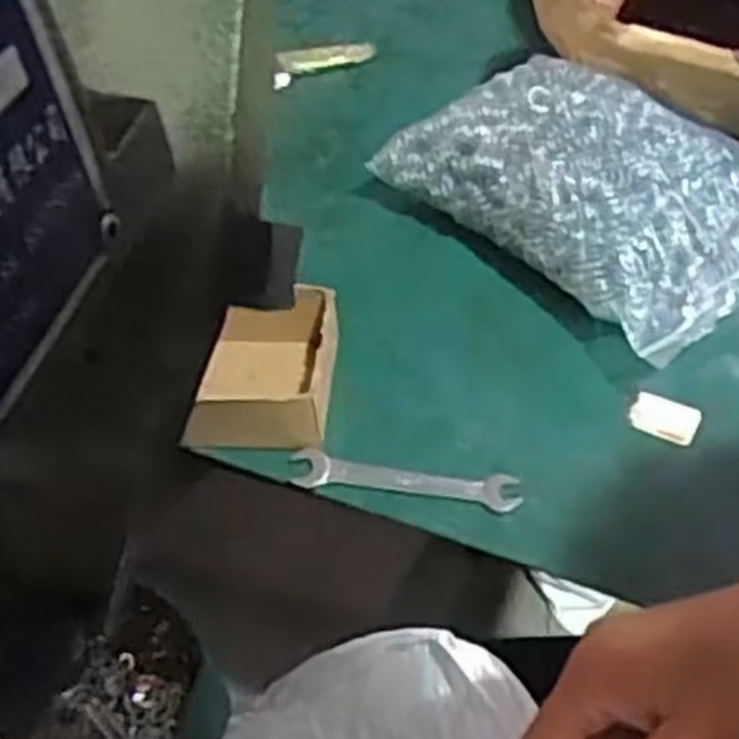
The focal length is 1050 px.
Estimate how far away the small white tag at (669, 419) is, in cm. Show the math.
Edge pixels: (629, 407), (697, 430)
Real span ~ 4.6 cm
Span in pixels = sqrt((697 - 629)**2 + (430 - 407)**2) = 72 px
Distance from the camera = focal length * real span / span in pixels = 1050 * 4.6 / 72 = 67.1 cm
